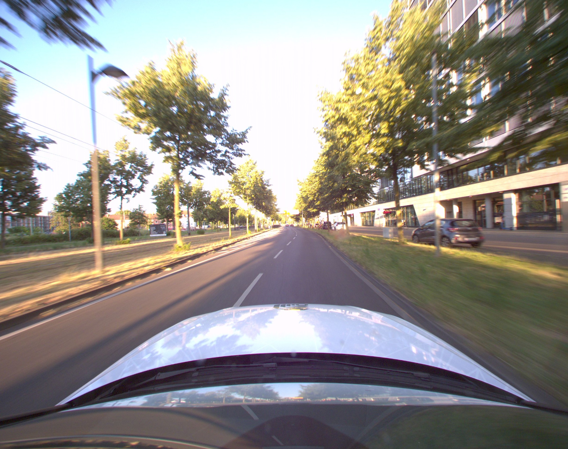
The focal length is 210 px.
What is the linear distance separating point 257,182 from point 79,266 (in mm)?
23336

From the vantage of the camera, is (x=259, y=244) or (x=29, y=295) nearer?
(x=29, y=295)

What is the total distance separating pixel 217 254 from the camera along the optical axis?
10727 mm

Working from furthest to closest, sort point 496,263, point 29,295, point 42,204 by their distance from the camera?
point 42,204
point 496,263
point 29,295

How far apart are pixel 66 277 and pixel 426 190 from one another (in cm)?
3572

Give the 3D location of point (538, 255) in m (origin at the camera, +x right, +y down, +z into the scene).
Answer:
(8.81, 1.12, 7.48)

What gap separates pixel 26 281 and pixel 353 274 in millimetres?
8990

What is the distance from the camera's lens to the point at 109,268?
6702 millimetres

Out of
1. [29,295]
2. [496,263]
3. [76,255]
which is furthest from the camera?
[76,255]

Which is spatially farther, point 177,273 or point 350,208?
point 350,208

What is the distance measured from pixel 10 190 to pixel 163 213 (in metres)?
29.9

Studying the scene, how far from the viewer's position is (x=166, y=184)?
3003 cm

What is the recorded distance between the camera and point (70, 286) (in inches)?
188

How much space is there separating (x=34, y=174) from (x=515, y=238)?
139 feet

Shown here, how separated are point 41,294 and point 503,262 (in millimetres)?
10901

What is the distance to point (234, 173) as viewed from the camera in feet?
42.7

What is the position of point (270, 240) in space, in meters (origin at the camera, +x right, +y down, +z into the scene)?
(-1.53, 1.51, 19.19)

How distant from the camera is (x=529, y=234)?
13.5 meters

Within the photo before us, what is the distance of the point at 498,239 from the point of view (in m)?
12.8

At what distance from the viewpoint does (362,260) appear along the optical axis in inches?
268

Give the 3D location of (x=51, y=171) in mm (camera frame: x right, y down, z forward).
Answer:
(-16040, -3470, 14399)

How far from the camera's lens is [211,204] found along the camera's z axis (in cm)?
4961

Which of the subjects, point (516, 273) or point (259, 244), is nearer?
point (516, 273)
